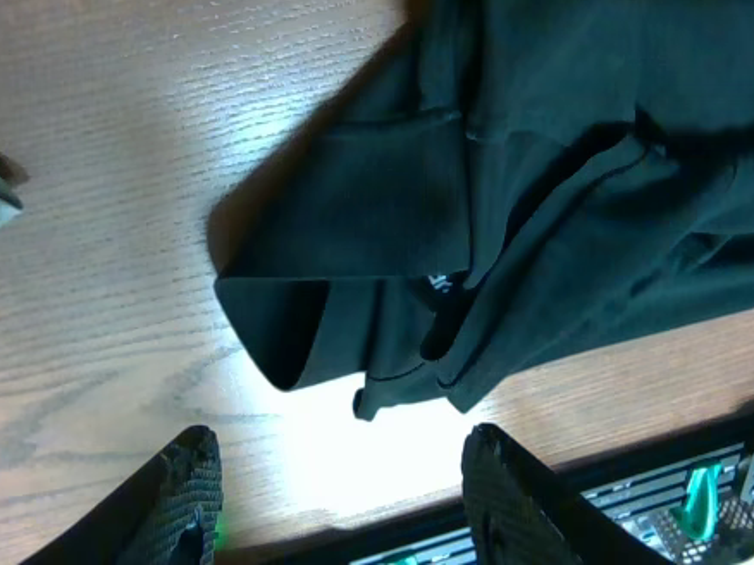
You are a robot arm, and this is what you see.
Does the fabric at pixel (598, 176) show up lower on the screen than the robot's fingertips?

No.

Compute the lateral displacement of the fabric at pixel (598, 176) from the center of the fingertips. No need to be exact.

Right: 11 cm.

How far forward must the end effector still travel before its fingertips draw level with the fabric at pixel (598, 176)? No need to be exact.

Roughly 17 cm.

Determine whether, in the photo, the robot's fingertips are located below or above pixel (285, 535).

Above.

